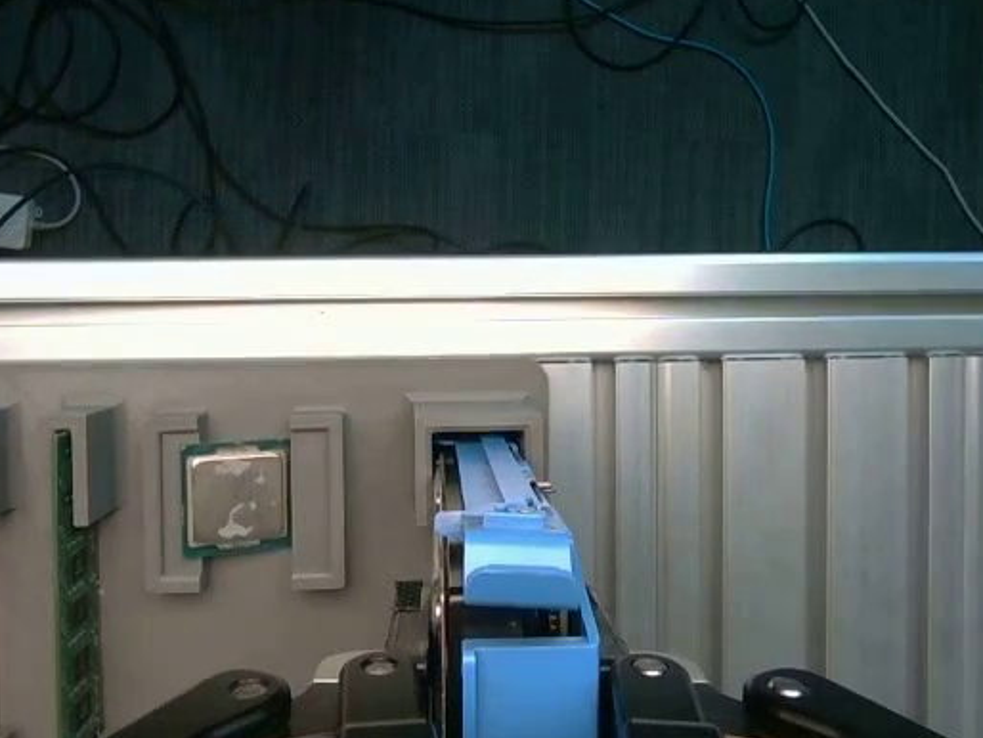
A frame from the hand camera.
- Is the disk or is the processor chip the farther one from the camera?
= processor chip
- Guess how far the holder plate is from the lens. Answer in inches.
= 10.2
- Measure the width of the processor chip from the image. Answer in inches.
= 1.4
